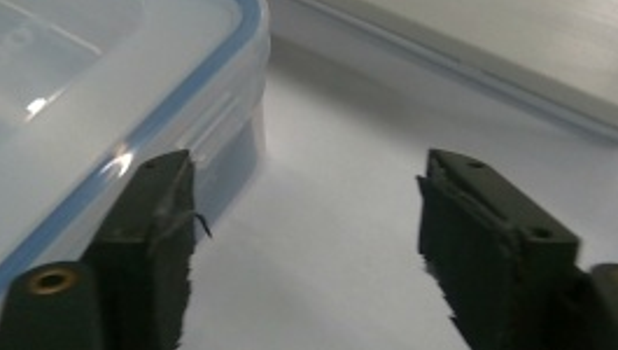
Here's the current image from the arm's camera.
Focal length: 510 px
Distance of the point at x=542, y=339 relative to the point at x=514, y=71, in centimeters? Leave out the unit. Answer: 13.6
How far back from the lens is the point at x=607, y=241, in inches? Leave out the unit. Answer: 6.6
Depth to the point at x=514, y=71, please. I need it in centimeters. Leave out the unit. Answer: 18.9
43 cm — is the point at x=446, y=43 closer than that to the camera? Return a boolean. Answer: True
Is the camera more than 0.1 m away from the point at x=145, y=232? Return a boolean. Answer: False
